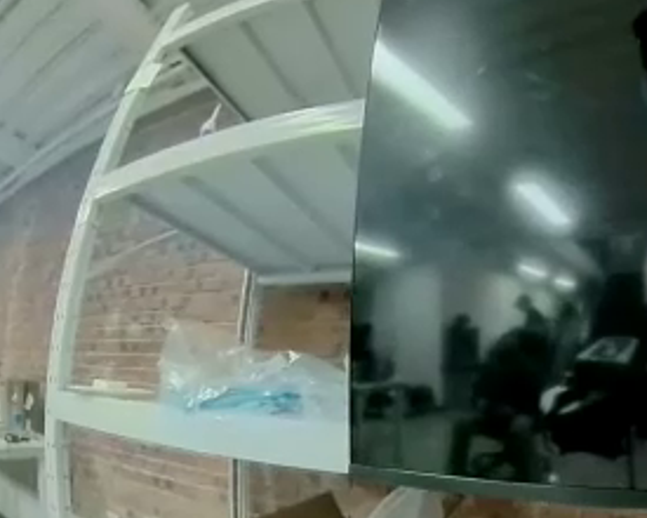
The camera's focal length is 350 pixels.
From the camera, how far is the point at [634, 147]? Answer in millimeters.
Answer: 210 mm
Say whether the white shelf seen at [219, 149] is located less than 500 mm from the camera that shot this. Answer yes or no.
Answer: no
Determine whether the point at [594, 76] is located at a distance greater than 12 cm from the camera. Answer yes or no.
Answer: yes
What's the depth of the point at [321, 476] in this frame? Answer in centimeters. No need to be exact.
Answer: 101 cm
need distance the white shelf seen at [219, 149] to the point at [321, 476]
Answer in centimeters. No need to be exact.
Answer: 94 cm
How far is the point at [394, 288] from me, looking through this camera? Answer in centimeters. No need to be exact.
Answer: 30 cm
